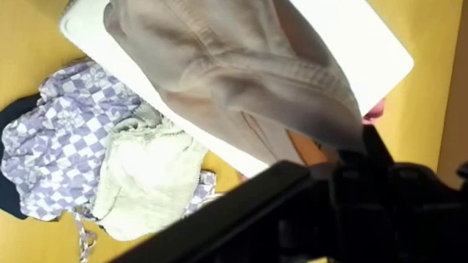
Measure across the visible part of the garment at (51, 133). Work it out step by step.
True size ≈ 12.2 cm
Edge pixels: (19, 118), (102, 159)
Size in pixels = √((102 - 19)² + (159 - 118)²) = 93 px
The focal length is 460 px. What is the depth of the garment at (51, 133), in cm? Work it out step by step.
Distance from the camera = focal length × true size / size in pixels = 460 × 12.2 / 93 = 60.3 cm
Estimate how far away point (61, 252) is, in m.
0.765
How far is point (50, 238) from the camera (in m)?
0.752
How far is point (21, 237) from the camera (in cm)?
73.9
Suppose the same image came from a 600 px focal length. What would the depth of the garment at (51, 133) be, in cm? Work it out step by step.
Distance from the camera = focal length × true size / size in pixels = 600 × 12.2 / 93 = 78.7 cm
